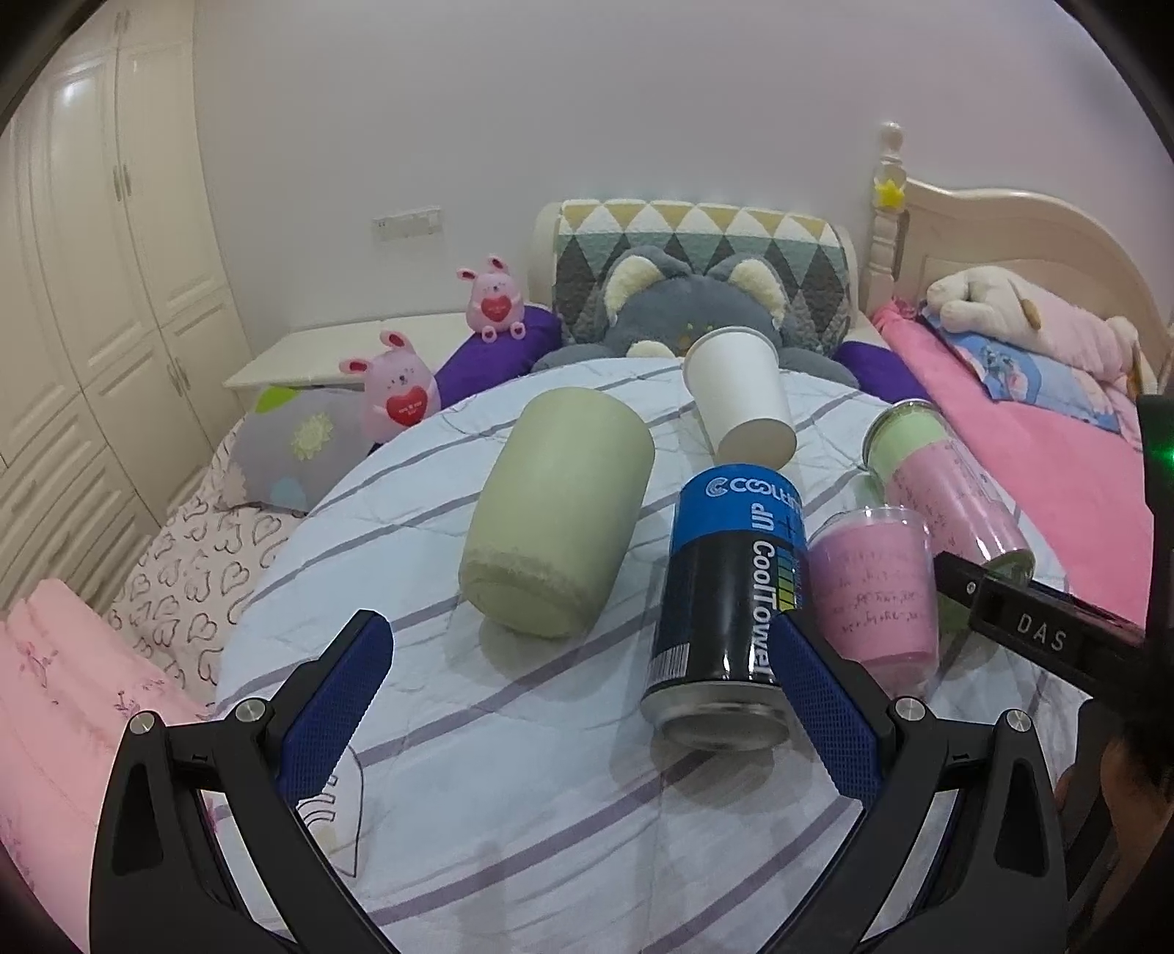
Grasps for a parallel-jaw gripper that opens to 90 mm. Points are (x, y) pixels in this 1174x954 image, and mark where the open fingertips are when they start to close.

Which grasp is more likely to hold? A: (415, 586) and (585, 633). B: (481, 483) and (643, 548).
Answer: B

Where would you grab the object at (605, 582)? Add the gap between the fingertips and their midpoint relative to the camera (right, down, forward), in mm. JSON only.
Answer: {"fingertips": [[476, 494], [653, 528]], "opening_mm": 87, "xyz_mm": [-8, 13, 208]}

